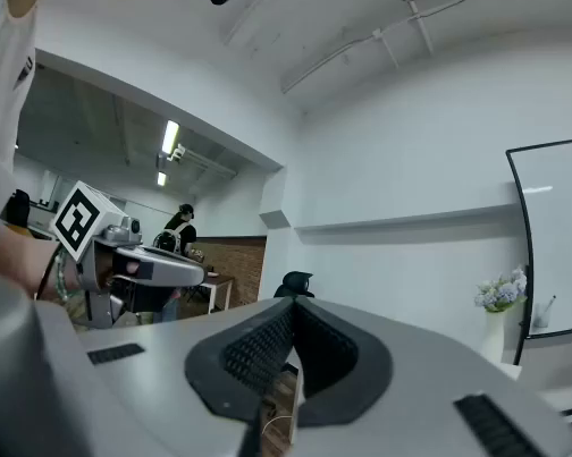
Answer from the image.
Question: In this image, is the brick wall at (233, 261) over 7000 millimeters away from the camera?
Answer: no

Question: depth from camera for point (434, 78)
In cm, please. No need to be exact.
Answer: Depth: 89 centimeters.

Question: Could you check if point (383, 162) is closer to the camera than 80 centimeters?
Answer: no

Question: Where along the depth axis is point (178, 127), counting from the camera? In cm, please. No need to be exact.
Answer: 266 centimeters, roughly.

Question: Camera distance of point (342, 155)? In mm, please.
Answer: Roughly 1558 millimeters.

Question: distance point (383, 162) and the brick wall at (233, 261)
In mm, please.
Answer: My estimate is 2931 millimeters.

